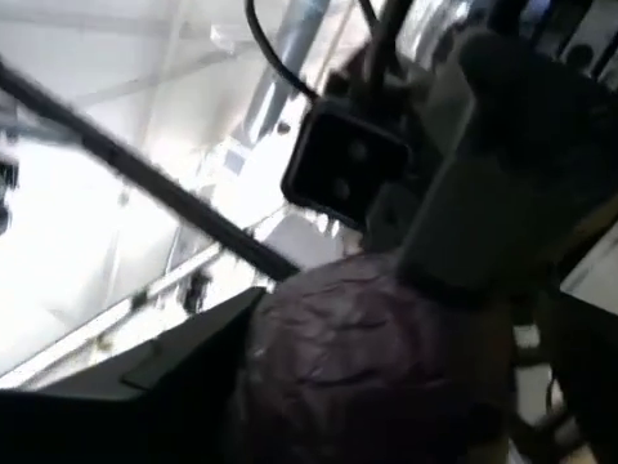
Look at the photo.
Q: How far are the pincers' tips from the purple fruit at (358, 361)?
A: Estimated at 4.3 cm.
